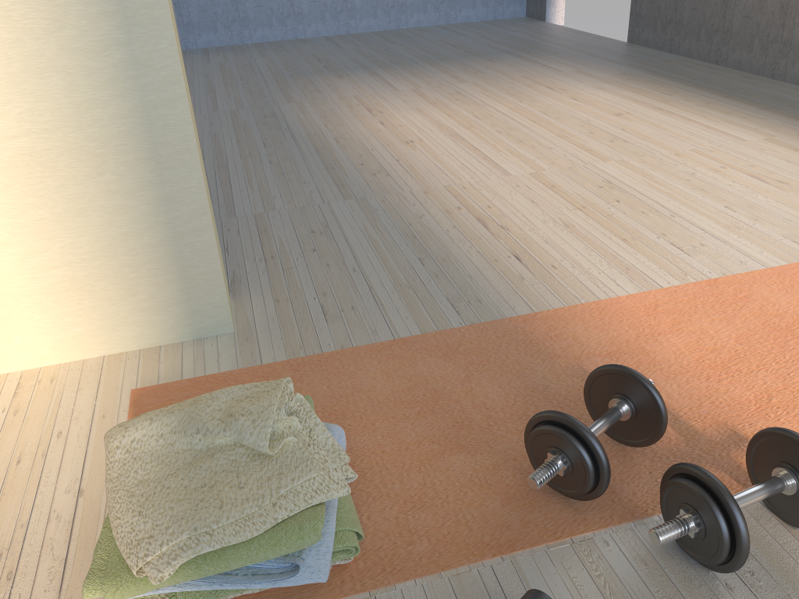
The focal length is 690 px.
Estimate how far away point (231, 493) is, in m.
1.112
